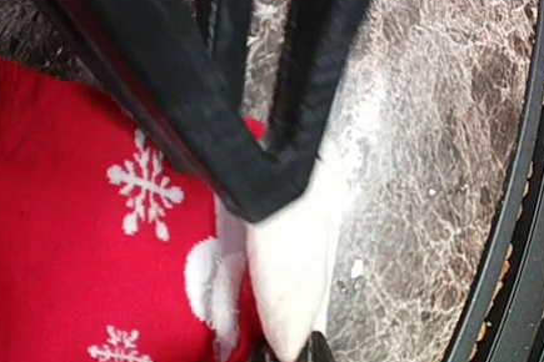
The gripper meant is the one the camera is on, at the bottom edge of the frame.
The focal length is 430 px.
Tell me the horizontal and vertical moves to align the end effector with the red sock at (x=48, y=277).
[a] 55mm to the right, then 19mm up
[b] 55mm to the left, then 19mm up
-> [b] 55mm to the left, then 19mm up
